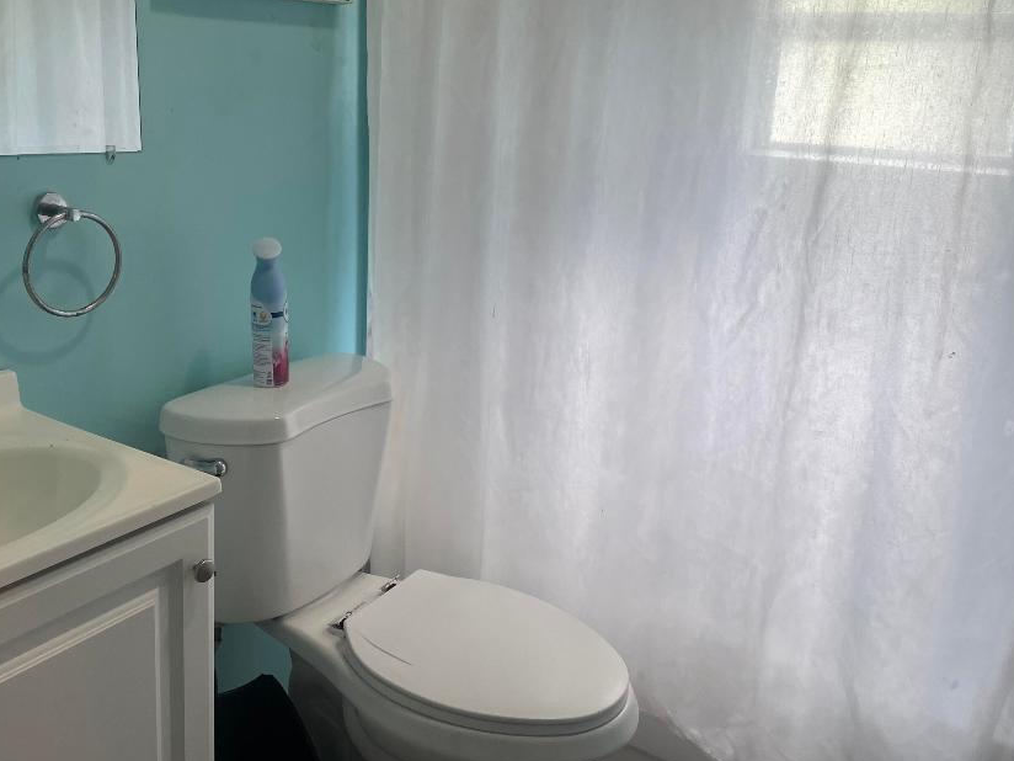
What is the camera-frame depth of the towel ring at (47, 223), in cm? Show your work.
Edges: (58, 194), (58, 318)
Physical size across the line of sight ≈ 16.5 cm
Size in the image = 318 − 194 = 124 px
Focal length ≈ 950 px
Distance = focal length × physical size ÷ size in the image = 950 × 16.5 ÷ 124 = 126.4 cm
